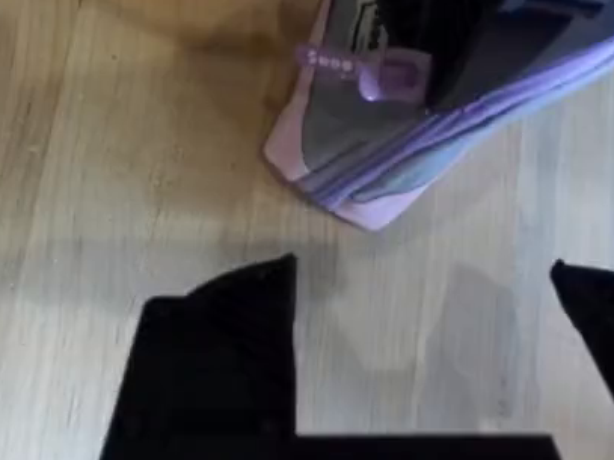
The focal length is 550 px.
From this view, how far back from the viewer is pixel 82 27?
0.253 m

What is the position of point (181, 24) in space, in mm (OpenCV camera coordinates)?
(-59, -97, 263)

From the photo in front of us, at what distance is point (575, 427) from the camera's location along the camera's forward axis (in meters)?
0.278

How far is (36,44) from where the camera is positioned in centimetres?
24.8

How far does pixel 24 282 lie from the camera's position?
23.2cm

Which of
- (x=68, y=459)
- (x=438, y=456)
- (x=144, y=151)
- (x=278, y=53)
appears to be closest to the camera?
(x=438, y=456)

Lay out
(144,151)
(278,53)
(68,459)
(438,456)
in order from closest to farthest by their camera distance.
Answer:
(438,456)
(68,459)
(144,151)
(278,53)

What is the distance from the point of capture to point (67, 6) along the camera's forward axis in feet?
0.830

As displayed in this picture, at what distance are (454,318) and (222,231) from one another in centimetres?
12.2

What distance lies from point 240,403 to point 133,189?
0.497 ft

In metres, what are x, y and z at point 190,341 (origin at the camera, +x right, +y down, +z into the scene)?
(-0.031, 0.029, 0.143)

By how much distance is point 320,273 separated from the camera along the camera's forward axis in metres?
0.261

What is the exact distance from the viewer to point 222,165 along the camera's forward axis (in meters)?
0.258

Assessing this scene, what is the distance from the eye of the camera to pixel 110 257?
241 millimetres

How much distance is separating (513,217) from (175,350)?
20.7 centimetres

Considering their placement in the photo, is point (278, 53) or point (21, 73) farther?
point (278, 53)

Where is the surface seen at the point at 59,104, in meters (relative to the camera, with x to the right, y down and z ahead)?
(-0.111, -0.056, 0.246)

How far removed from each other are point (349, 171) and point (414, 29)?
6.0 centimetres

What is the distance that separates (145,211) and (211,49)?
8.5 centimetres

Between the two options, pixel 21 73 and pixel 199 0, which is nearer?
pixel 21 73

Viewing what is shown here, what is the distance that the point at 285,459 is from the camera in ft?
0.345

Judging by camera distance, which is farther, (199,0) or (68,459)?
(199,0)

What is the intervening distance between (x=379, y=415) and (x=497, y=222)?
115 mm
